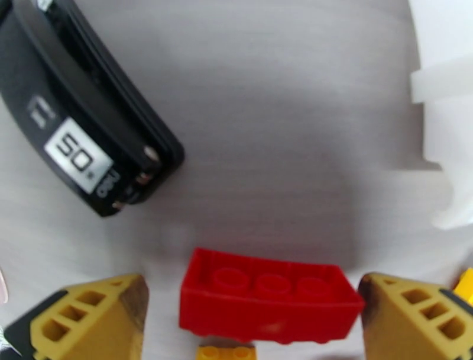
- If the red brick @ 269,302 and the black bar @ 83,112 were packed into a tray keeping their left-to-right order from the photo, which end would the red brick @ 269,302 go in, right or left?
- right
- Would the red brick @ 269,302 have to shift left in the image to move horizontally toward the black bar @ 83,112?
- yes
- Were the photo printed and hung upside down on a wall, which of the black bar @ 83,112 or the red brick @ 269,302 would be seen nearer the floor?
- the black bar
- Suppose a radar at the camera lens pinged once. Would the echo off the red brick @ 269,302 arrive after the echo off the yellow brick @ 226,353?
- no
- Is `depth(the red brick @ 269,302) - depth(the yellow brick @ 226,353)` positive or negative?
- negative
